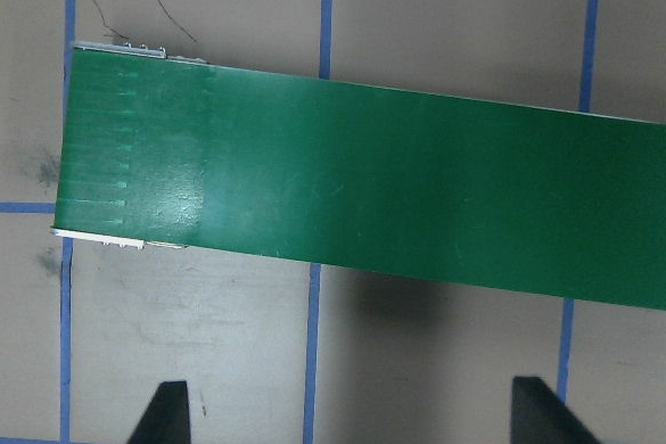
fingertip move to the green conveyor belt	46 millimetres to the right; 47 millimetres up; 274 millimetres forward
